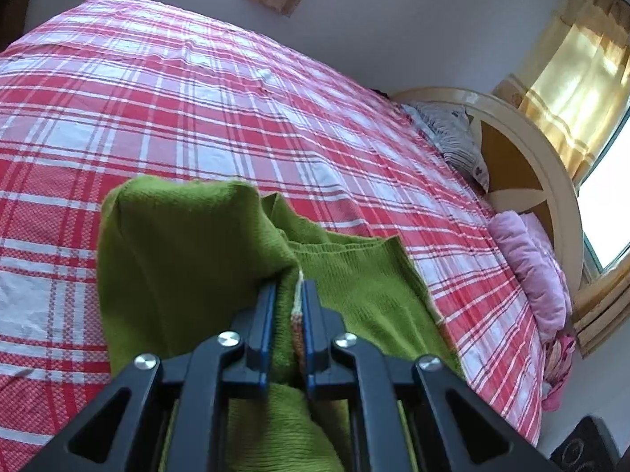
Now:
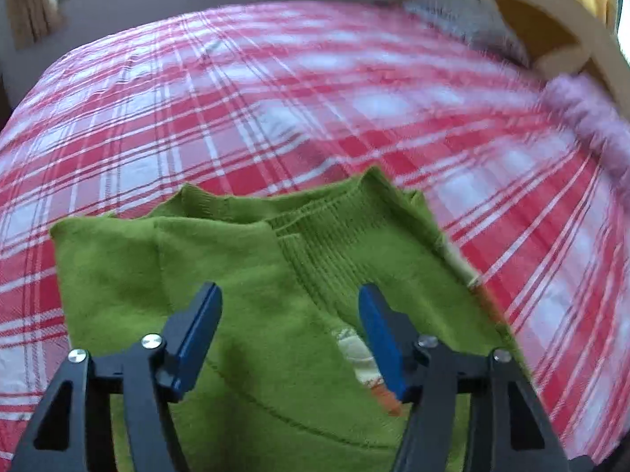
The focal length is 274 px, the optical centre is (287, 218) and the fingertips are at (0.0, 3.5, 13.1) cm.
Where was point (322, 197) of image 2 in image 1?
[358, 243]
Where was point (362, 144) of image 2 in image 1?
[374, 216]
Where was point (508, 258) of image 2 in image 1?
[449, 321]
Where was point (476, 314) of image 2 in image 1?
[439, 341]
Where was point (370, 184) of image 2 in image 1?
[391, 245]
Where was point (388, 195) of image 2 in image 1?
[401, 256]
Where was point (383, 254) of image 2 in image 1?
[391, 291]
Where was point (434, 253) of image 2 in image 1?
[420, 299]
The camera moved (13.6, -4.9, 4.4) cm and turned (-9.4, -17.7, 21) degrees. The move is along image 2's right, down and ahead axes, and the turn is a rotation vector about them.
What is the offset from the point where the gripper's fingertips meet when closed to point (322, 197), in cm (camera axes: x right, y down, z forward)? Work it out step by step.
Same point in image 1: (358, 243)
Lens distortion: small
Corrected for the turn = (358, 243) rotated by (9.4, 17.7, -21) degrees = (455, 151)
Shift in x = 455 - 322 = 133 px
Pixels from centre = 455 - 287 = 168 px
Depth = (focal length * move right - pixels from centre * move ahead) / shift = (274 * 13.6 - 168 * 4.4) / 133 = (3726.4 - 739.2) / 133 = 2987.2 / 133 = 22.5 cm
Right of the camera = (x - centre x) * depth / focal length = (322 - 287) * 22.5 / 274 = 2.9 cm
Down from the camera = (y - centre y) * depth / focal length = (197 - 218) * 22.5 / 274 = -1.7 cm
Offset = (right, down, depth) - fingertips = (2.9, -1.7, 22.5) - (0.0, 3.5, 13.1) = (2.9, -5.2, 9.4) cm
Between the fingers? no
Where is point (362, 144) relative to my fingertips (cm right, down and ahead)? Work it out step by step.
Same point in image 1: (374, 216)
Lens distortion: small
Corrected for the turn = (374, 216) rotated by (9.4, 17.7, -21) degrees = (466, 112)
Shift in x = 466 - 362 = 104 px
Pixels from centre = 466 - 287 = 179 px
Depth = (focal length * move right - pixels from centre * move ahead) / shift = (274 * 13.6 - 179 * 4.4) / 104 = (3726.4 - 787.6) / 104 = 2938.8 / 104 = 28.3 cm
Right of the camera ≈ 8.2 cm
Down from the camera ≈ -8.1 cm
Offset = (right, down, depth) - fingertips = (8.2, -8.1, 28.3) - (0.0, 3.5, 13.1) = (8.2, -11.6, 15.2) cm
Between the fingers? no
